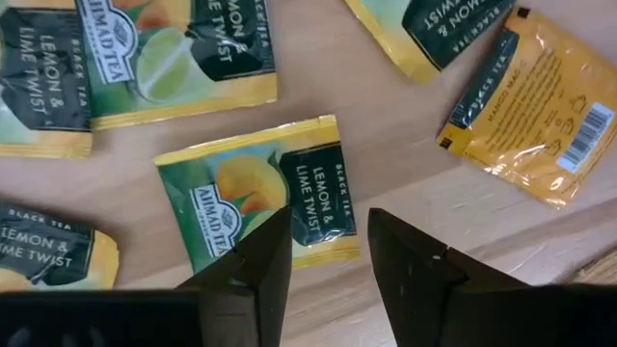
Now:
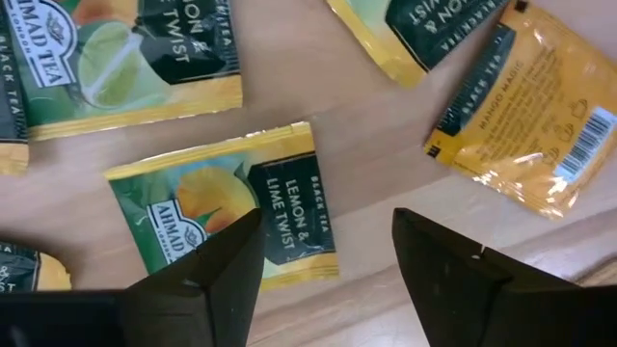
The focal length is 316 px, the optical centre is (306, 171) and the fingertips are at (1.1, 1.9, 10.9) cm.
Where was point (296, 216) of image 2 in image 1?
[321, 200]
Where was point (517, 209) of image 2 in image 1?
[523, 198]
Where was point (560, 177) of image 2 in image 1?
[563, 168]
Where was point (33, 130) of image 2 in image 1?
[95, 121]
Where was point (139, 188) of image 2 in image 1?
[183, 173]
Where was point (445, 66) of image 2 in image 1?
[456, 66]
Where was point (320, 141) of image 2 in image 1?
[344, 132]
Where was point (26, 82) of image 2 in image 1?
[93, 77]
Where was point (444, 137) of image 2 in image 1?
[456, 130]
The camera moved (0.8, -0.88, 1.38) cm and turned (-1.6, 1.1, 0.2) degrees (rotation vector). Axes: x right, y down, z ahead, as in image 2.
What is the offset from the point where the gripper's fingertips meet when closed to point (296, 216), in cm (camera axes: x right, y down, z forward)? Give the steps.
In image 1: (321, 200)
Lens distortion: small
Corrected for the turn = (321, 200) rotated by (1.6, -1.1, -0.2) degrees = (315, 191)
Parallax in y = 191 − 216 = -25 px
Pixels from centre = 191 − 171 = 20 px
Depth = (focal length × move down − pixels from centre × move ahead) ÷ parallax = (316 × (-0.88) − 20 × 1.38) ÷ (-25) = (-278.08 − 27.6) ÷ (-25) = -305.68 ÷ (-25) = 12.2 cm
Right of the camera = (x − centre x) × depth ÷ focal length = (296 − 306) × 12.2 ÷ 316 = -0.4 cm
Down from the camera = (y − centre y) × depth ÷ focal length = (216 − 171) × 12.2 ÷ 316 = 1.7 cm
Offset = (right, down, depth) − fingertips = (-0.4, 1.7, 12.2) − (1.1, 1.9, 10.9) = (-1.5, -0.2, 1.3) cm
Would closing now pinch that exact spot? maybe
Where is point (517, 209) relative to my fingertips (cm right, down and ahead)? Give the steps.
In image 1: (523, 198)
Lens distortion: small
Corrected for the turn = (523, 198) rotated by (1.6, -1.1, -0.2) degrees = (514, 188)
Parallax in y = 188 − 209 = -21 px
Pixels from centre = 188 − 171 = 17 px
Depth = (focal length × move down − pixels from centre × move ahead) ÷ parallax = (316 × (-0.88) − 17 × 1.38) ÷ (-21) = (-278.08 − 23.46) ÷ (-21) = -301.54 ÷ (-21) = 14.4 cm
Right of the camera = (x − centre x) × depth ÷ focal length = (517 − 306) × 14.4 ÷ 316 = 9.6 cm
Down from the camera = (y − centre y) × depth ÷ focal length = (209 − 171) × 14.4 ÷ 316 = 1.7 cm
Offset = (right, down, depth) − fingertips = (9.6, 1.7, 14.4) − (1.1, 1.9, 10.9) = (8.5, -0.2, 3.5) cm
Would closing now pinch that exact spot? no
